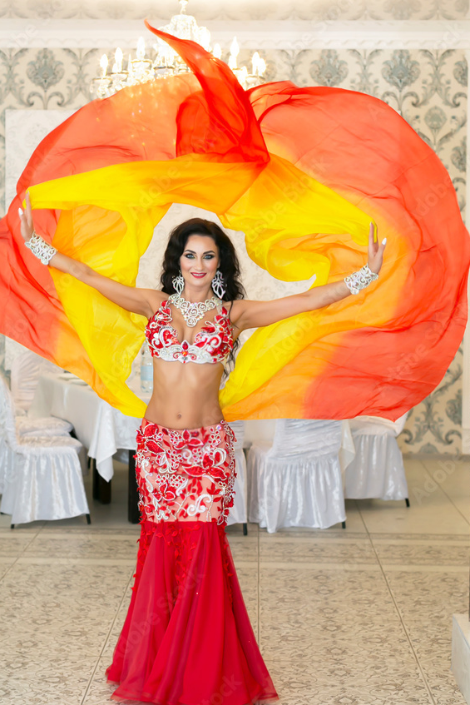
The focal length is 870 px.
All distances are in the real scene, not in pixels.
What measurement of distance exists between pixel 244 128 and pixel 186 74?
0.39 m

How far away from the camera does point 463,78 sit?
24.6 feet

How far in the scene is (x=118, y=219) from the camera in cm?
335

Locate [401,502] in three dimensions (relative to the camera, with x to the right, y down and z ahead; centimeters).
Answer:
(121, 109, 637)

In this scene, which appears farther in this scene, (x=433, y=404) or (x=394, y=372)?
(x=433, y=404)

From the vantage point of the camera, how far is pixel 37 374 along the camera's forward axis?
23.0 ft

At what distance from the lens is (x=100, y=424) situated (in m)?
5.57

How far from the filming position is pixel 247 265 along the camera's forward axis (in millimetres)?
7612

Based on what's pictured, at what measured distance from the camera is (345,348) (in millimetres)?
3420

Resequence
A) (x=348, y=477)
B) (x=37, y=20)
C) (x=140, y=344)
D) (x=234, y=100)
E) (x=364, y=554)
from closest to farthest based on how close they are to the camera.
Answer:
1. (x=234, y=100)
2. (x=140, y=344)
3. (x=364, y=554)
4. (x=348, y=477)
5. (x=37, y=20)

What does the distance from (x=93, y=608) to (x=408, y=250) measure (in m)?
2.31

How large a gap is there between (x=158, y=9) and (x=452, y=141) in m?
2.74

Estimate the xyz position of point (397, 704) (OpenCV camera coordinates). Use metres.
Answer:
(0.61, 1.33, 3.31)

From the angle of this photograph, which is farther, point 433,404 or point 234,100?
point 433,404

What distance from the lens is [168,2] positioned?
255 inches

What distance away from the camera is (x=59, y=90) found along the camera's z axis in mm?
7522

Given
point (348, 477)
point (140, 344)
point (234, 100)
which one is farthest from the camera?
point (348, 477)

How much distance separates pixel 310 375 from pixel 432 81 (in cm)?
490

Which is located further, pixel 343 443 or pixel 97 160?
pixel 343 443

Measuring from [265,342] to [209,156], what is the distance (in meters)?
0.78

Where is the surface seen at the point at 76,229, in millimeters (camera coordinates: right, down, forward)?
(-611, -476, 3340)

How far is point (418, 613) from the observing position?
4.21 metres

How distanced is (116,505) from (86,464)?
385mm
